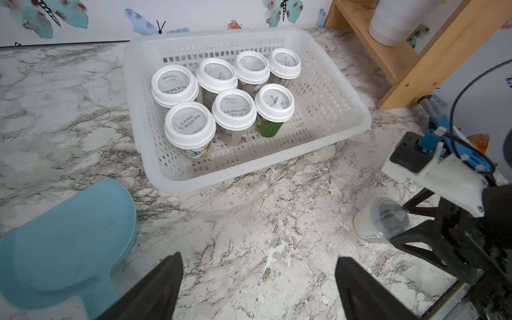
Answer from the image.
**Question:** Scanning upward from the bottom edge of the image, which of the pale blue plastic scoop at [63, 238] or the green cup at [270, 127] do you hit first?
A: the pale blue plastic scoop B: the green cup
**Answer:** A

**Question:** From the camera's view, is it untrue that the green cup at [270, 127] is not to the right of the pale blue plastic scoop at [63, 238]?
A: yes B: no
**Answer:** A

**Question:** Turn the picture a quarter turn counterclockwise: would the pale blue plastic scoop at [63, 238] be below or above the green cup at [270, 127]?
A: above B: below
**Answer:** B

